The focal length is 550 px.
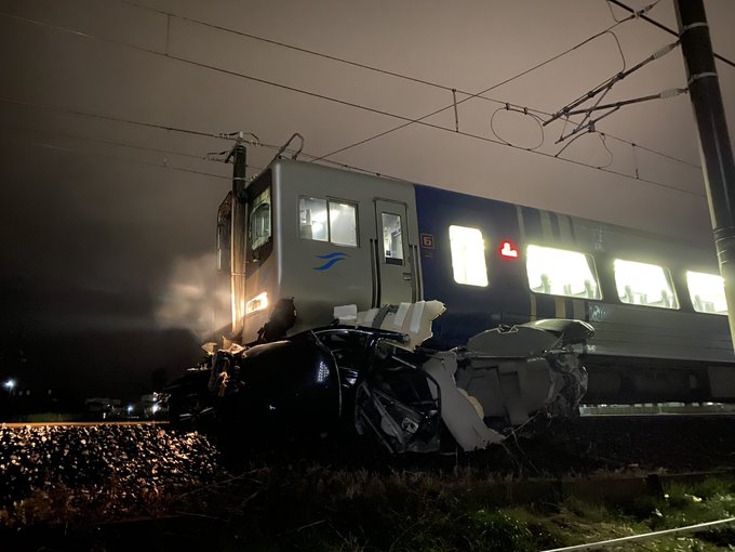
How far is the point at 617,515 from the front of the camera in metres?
4.99

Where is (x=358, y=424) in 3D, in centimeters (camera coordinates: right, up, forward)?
(-9, -142, 529)

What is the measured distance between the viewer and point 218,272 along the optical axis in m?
8.16

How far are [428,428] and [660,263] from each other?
741 centimetres

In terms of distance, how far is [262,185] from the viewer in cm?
716

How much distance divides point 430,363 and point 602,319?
459 cm

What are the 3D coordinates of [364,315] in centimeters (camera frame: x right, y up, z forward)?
(-3, -43, 603)

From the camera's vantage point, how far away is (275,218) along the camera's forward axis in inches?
255

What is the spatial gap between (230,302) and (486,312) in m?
3.54

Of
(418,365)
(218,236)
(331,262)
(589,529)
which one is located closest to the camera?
(589,529)

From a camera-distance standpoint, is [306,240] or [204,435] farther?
[306,240]

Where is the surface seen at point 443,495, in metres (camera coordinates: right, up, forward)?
(0.62, -1.79, 4.52)

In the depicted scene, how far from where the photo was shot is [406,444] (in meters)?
5.19

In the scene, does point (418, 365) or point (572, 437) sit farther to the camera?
point (572, 437)

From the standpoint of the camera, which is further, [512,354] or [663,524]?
[512,354]

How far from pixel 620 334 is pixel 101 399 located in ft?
108

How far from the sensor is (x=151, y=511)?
355cm

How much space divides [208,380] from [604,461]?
494 cm

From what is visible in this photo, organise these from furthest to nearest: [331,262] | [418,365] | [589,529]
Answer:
[331,262] > [418,365] > [589,529]

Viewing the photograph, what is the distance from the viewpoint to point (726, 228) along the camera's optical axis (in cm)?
631

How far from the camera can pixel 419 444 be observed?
17.3ft

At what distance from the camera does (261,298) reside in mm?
6676

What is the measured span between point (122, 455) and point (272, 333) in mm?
1984
